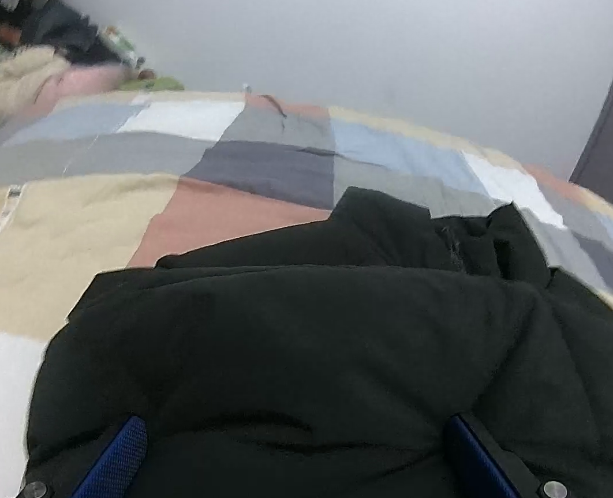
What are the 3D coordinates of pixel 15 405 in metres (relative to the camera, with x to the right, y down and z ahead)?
(-0.205, 0.099, 0.169)

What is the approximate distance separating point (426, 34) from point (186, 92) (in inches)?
45.47

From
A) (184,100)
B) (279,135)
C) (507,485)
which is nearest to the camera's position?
(507,485)

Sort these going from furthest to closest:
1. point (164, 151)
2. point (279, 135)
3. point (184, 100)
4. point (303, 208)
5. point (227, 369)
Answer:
point (184, 100), point (279, 135), point (164, 151), point (303, 208), point (227, 369)

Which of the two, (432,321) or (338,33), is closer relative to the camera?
(432,321)

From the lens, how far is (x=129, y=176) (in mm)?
397

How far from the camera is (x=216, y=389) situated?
103 millimetres

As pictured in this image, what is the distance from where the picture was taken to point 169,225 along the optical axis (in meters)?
0.34

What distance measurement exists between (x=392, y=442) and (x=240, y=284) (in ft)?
0.24

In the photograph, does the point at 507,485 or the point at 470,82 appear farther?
the point at 470,82

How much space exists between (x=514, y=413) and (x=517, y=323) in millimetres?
40

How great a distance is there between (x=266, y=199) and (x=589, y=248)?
540 millimetres

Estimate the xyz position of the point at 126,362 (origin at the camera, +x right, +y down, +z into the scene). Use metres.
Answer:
(-0.062, 0.037, 0.106)

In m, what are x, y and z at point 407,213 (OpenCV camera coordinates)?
(0.089, -0.033, 0.307)

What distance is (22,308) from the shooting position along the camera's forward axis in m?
0.23

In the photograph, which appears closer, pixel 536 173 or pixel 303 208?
pixel 303 208

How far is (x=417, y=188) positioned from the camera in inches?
18.91

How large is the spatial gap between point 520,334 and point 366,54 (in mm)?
1552

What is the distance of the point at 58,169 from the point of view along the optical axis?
40.4cm

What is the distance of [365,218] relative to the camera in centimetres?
29.8

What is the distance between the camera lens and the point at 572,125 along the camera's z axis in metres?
1.41

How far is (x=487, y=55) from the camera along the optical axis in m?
1.30

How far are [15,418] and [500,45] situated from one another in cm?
187.4
